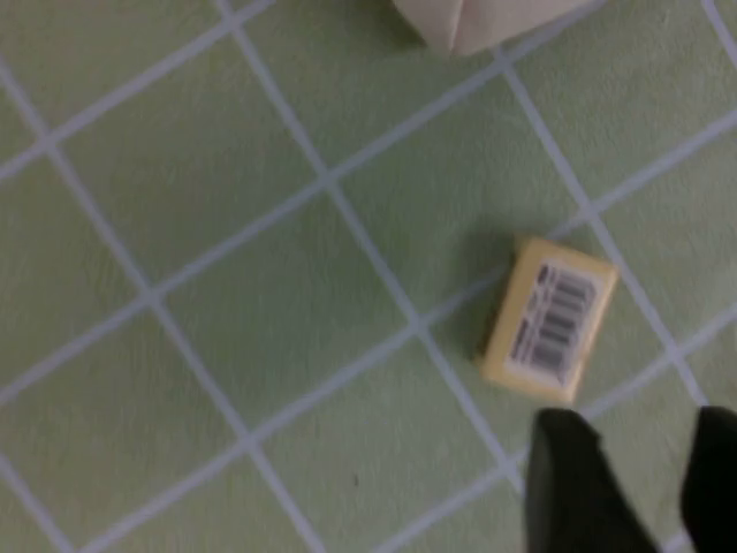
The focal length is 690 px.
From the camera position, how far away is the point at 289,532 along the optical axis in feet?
0.592

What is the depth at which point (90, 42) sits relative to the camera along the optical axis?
6.75 inches

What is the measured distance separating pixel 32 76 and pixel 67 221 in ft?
0.118

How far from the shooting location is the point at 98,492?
0.176 metres

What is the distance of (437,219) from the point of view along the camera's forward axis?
180 mm

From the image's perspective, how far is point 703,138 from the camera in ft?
0.599

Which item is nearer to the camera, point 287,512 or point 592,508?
point 592,508

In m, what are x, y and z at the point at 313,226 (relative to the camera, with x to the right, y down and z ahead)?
(-0.013, -0.015, 0.177)

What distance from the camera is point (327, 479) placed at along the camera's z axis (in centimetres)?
18.1

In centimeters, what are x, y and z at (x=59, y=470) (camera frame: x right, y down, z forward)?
(-7.6, 4.6, 17.5)

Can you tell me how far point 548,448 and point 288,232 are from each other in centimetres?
9.9

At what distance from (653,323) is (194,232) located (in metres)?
0.122

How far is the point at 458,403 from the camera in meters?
0.182

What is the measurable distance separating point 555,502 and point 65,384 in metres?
0.134

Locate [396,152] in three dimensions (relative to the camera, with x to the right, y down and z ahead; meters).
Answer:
(0.008, -0.034, 0.178)

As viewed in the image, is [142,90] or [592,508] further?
[142,90]

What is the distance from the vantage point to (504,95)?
0.586 feet

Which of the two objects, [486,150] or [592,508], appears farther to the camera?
[486,150]

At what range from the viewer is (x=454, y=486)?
0.183m

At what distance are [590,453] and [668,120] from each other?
0.120 metres
